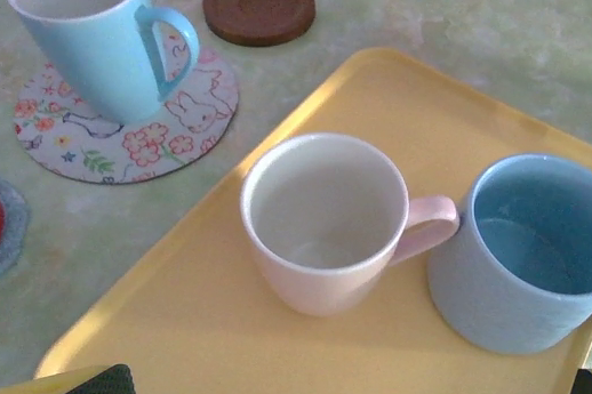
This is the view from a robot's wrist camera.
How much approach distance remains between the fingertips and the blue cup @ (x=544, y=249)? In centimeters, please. Something like 20.0 cm.
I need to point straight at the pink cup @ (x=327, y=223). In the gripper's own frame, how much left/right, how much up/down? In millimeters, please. The sideways and vertical offset from the gripper's axis to the pink cup @ (x=327, y=223) is 16 mm to the left and 73 mm down.
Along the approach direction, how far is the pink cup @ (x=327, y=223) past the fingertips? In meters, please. It's 0.189 m.
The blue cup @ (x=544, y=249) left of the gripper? no
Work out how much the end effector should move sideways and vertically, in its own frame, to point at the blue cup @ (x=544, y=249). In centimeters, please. It's 13.6 cm to the right and 9.9 cm down in the gripper's frame.
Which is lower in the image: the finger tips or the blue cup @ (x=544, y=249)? The finger tips are lower in the image.
